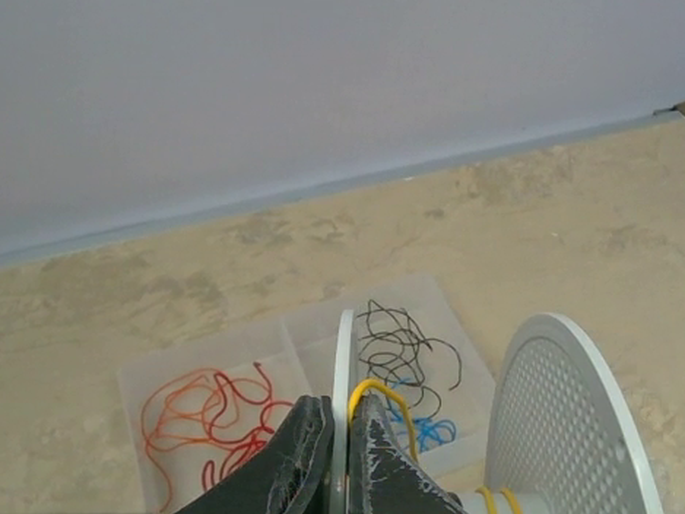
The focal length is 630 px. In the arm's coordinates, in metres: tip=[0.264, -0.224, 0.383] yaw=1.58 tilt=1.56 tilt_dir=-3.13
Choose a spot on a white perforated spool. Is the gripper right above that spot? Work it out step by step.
White perforated spool: at (567, 454)
Going straight down, the gripper lands: below the image
Error right in the image ≈ 0.059 m
Error up in the image ≈ 0.001 m
Image right, in the arm's axes = (cos(yaw), sin(yaw)) = (cos(1.58), sin(1.58)) = (-0.009, 1.000)
Image up, in the arm's axes = (-sin(yaw), cos(yaw)) = (-1.000, -0.009)
Move = error right · image right + error up · image up = 0.059 · (-0.009, 1.000) + 0.001 · (-1.000, -0.009) = (-0.002, 0.059) m
Goal = tip + move = (0.264, -0.224) + (-0.002, 0.059) = (0.262, -0.165) m
Length of the move = √((-0.002)² + 0.059²) = 0.059 m
Lined up (within 0.02 m)? 0.059 ≥ 0.02, so no
